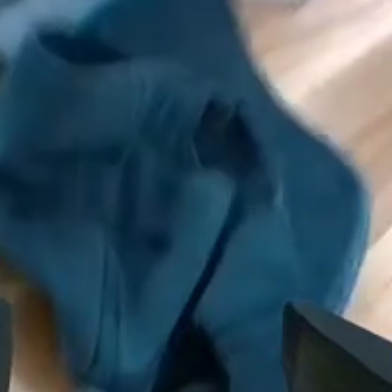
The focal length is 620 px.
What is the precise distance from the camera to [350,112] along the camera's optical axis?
41.2 centimetres

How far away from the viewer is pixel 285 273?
270 mm

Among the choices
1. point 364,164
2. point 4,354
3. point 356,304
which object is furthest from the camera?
point 364,164

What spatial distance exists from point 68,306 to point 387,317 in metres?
0.205

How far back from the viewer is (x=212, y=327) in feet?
0.813

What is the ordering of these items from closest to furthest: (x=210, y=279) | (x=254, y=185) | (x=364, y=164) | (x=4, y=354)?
(x=4, y=354) → (x=210, y=279) → (x=254, y=185) → (x=364, y=164)

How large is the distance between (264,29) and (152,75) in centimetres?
15.5

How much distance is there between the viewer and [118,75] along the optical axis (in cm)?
24.5

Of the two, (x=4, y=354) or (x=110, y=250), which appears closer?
(x=4, y=354)

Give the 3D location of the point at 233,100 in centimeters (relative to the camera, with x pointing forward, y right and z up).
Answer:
(30.8, 1.7, 4.5)

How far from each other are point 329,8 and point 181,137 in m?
0.216

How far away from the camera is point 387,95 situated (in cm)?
44.1

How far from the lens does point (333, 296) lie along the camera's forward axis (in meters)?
0.282

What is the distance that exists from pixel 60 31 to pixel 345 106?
0.228m

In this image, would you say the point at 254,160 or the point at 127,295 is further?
the point at 254,160

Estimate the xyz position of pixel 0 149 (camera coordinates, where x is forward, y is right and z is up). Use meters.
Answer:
(0.215, -0.070, 0.017)

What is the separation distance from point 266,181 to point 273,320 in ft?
0.227

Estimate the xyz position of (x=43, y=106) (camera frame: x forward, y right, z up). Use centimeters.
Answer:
(22.3, -5.6, 3.3)

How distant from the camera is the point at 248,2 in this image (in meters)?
0.403

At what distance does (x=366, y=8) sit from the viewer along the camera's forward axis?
0.469 m

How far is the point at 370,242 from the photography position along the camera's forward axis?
373 millimetres

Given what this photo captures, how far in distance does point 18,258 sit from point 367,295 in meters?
0.211

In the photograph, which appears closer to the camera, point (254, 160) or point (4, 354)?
point (4, 354)
